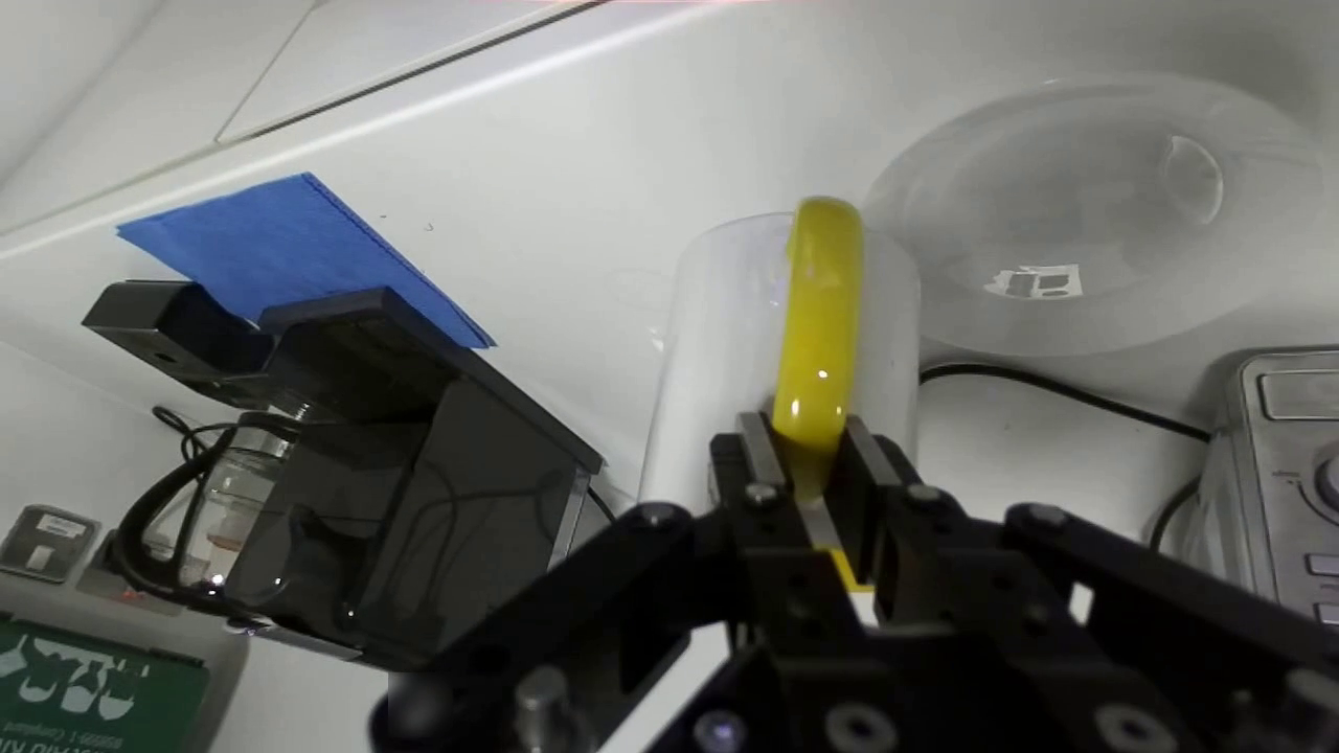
Someone facing the camera is told to glance toward the green first-aid box near 99,697. With 12 o'clock straight ahead, should they glance nearer 9 o'clock or 3 o'clock? Answer: 3 o'clock
If air were blown at the green first-aid box near 99,697 from the outside inward toward the photo's middle, which way would the green first-aid box near 99,697 be pushed, left or right? Answer: right
For the part of the blue cloth near 272,244 to be deleted by the crop, which half of the frame should be trimmed off, right or left? Answer: left
